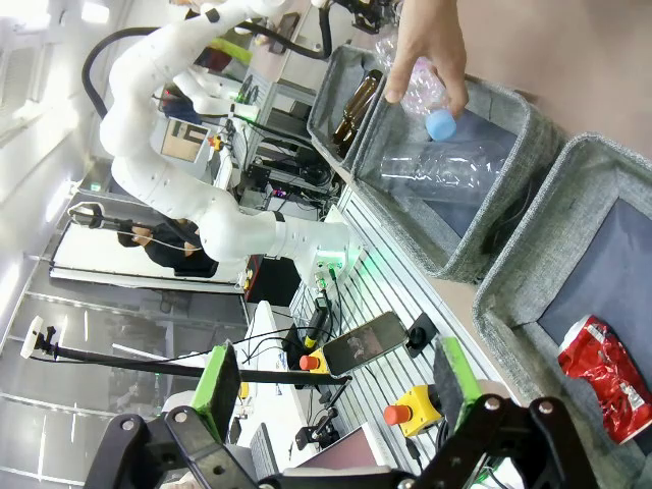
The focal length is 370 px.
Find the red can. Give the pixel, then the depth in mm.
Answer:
[607, 368], 243 mm

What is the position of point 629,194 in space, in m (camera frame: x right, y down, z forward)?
(0.292, -0.056, 0.268)

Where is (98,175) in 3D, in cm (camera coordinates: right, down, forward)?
(-325.7, -109.5, 451.4)

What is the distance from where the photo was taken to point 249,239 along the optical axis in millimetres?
906

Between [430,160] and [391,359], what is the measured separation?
0.44 meters

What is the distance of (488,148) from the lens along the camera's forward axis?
459 mm

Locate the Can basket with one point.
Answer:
(518, 306)

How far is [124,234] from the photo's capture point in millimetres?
2248

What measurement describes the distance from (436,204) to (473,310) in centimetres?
23.2

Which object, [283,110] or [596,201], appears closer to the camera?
[596,201]

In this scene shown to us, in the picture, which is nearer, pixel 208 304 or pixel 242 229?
pixel 242 229

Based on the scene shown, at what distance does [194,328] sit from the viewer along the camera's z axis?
3502 millimetres

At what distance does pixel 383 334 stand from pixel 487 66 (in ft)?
1.65

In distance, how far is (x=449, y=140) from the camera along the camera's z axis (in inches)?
20.69

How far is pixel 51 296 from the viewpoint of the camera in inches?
113.83

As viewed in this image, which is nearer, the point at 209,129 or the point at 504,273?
the point at 504,273

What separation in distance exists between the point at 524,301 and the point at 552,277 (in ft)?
0.14

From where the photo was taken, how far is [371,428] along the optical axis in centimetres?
72.5

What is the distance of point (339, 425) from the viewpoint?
884 millimetres
